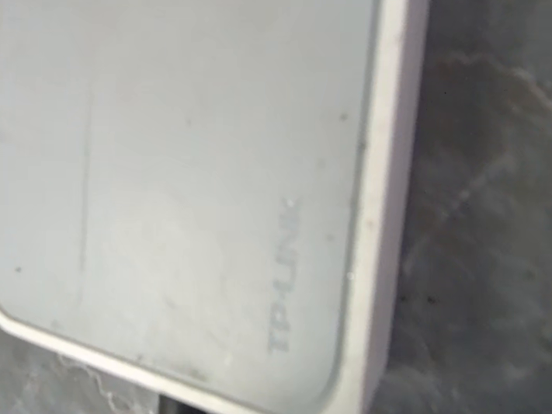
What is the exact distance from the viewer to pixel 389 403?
92 mm

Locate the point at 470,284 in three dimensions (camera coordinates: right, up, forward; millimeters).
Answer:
(27, -10, 85)

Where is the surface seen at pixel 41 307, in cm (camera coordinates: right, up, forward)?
(-4.2, -1.7, 8.9)

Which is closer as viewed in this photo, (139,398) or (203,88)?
(203,88)

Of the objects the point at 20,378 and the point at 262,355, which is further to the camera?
the point at 20,378

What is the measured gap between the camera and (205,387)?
0.253 feet

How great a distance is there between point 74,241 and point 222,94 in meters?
0.036

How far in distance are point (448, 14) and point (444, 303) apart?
40 mm

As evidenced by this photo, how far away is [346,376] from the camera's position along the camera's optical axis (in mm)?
70

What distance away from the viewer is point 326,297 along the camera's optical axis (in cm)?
6.9

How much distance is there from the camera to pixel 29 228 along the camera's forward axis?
88mm

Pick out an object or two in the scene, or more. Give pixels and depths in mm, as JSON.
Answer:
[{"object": "switch", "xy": [188, 80], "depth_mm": 75}]

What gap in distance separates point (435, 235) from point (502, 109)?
0.063ft

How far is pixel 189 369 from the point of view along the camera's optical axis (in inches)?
3.07

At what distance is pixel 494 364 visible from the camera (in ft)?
0.281

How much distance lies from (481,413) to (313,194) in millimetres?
43

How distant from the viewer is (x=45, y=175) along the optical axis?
86 mm
